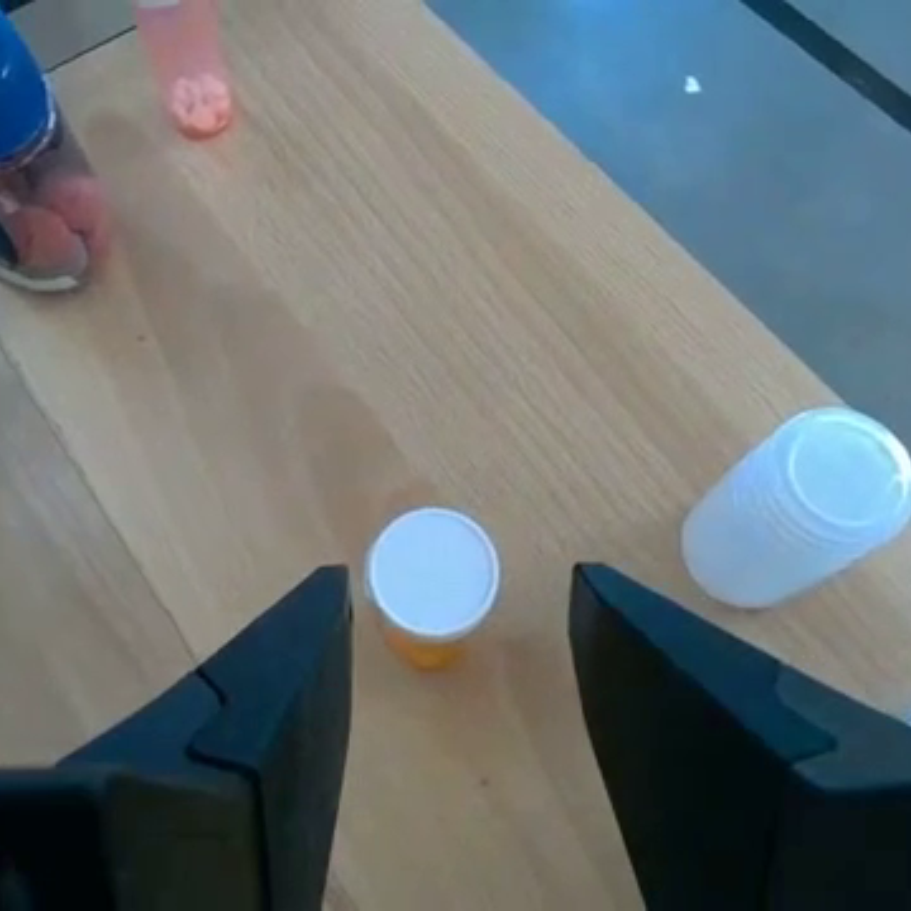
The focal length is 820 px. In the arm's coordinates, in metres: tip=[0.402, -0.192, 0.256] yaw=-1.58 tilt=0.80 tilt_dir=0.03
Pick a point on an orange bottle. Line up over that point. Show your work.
Orange bottle: pixel (431, 583)
Spot straight below the gripper: (452, 717)
Error right in the picture ≈ -0.005 m
Error up in the picture ≈ 0.017 m
Picture right, in the arm's axes = (cos(yaw), sin(yaw)) = (cos(-1.58), sin(-1.58)) = (-0.009, -1.000)
Picture up, in the arm's axes = (-sin(yaw), cos(yaw)) = (1.000, -0.009)
Move = error right * picture right + error up * picture up = -0.005 * (-0.009, -1.000) + 0.017 * (1.000, -0.009) = (0.017, 0.005) m
Target = tip + move = (0.402, -0.192) + (0.017, 0.005) = (0.419, -0.187) m
Length of the move = sqrt(0.017^2 + 0.005^2) = 0.018 m
Already lined up (within 0.02 m)? 0.018 < 0.02, so yes
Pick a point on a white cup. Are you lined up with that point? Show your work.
White cup: pixel (803, 502)
Spot straight below the gripper: (452, 717)
Error right in the picture ≈ 0.073 m
Error up in the picture ≈ 0.035 m
Picture right, in the arm's axes = (cos(yaw), sin(yaw)) = (cos(-1.58), sin(-1.58)) = (-0.009, -1.000)
Picture up, in the arm's axes = (-sin(yaw), cos(yaw)) = (1.000, -0.009)
Move = error right * picture right + error up * picture up = 0.073 * (-0.009, -1.000) + 0.035 * (1.000, -0.009) = (0.034, -0.073) m
Target = tip + move = (0.402, -0.192) + (0.034, -0.073) = (0.436, -0.265) m
Length of the move = sqrt(0.034^2 + (-0.073)^2) = 0.081 m
Lined up (within 0.02 m)? 0.081 >= 0.02, so no
